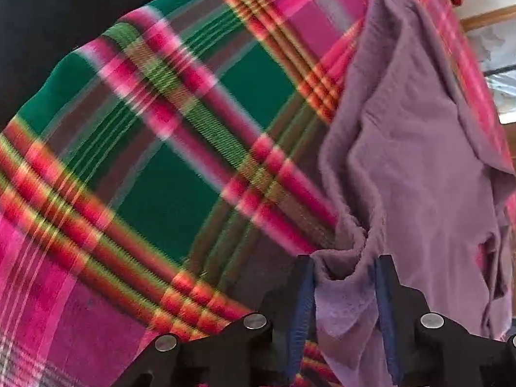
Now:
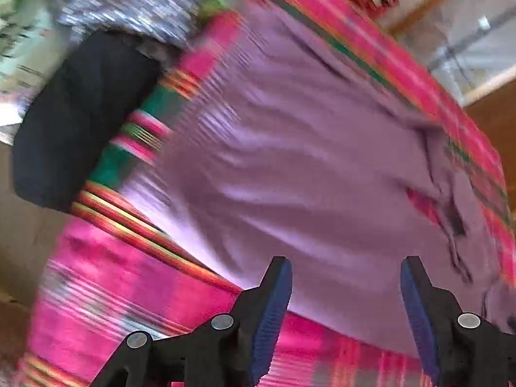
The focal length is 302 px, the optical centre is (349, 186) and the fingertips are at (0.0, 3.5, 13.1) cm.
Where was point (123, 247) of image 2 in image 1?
[41, 263]
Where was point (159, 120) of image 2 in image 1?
[171, 26]
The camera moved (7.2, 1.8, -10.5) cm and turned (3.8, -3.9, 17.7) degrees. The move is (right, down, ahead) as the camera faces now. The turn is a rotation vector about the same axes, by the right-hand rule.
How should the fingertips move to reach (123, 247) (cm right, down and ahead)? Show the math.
Match in image 1: (41, 263)
Lens distortion: too large to triangulate
Depth by eye ≈ 16.9 cm
Right of the camera ≈ -16.3 cm
Down from the camera ≈ 4.4 cm
From the fingertips = (right, down, depth) - fingertips = (-16.3, 4.4, 16.9) - (0.0, 3.5, 13.1) = (-16.3, 0.9, 3.8) cm
Between the fingers? no
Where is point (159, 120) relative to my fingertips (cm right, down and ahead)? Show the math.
Match in image 1: (171, 26)
Lens distortion: too large to triangulate
Depth by eye ≈ 21.9 cm
Right of the camera ≈ -16.4 cm
Down from the camera ≈ -5.7 cm
From the fingertips = (right, down, depth) - fingertips = (-16.4, -5.7, 21.9) - (0.0, 3.5, 13.1) = (-16.4, -9.2, 8.8) cm
Between the fingers? no
